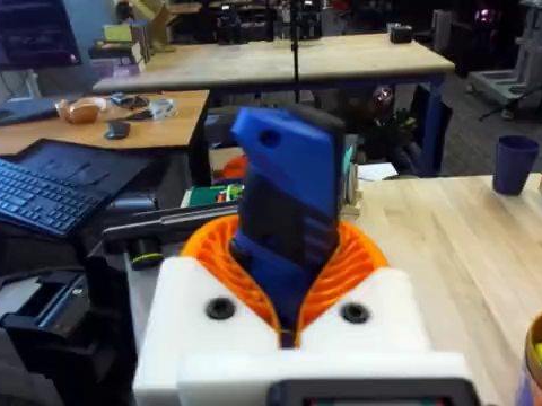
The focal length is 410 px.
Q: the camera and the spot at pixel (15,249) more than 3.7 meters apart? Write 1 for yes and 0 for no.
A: 0
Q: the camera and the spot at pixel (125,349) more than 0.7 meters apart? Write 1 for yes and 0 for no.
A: 0
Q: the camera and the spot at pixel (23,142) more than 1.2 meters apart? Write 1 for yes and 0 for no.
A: 1
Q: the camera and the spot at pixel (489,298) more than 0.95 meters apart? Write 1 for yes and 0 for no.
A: 0
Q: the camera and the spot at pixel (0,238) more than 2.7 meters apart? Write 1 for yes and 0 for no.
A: 0
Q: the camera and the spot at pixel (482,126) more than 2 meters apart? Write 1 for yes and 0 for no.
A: 1
